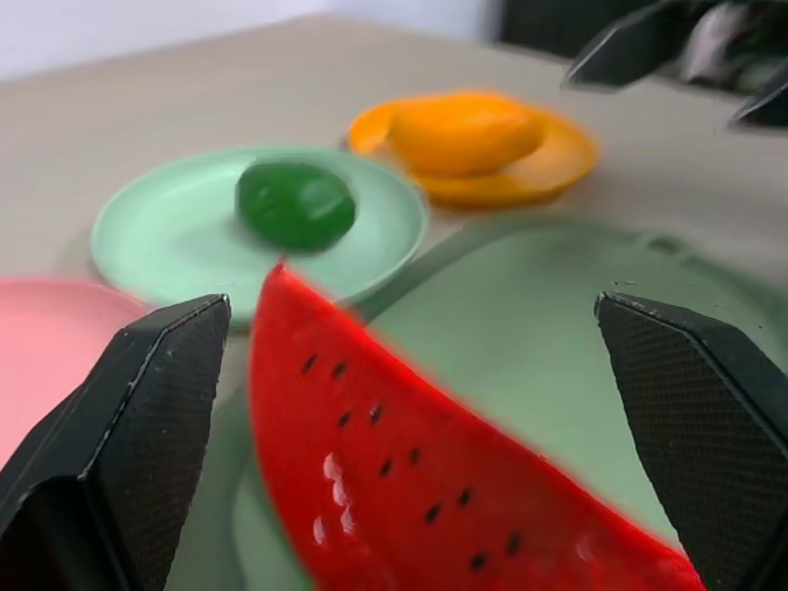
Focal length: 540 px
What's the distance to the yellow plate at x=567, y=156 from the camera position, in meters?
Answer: 0.417 m
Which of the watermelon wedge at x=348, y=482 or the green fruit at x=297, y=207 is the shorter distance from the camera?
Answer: The watermelon wedge
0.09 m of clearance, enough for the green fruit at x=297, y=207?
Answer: Yep
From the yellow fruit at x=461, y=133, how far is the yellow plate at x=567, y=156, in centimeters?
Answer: 9.9 cm
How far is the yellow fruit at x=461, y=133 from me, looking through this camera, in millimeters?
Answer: 376 mm
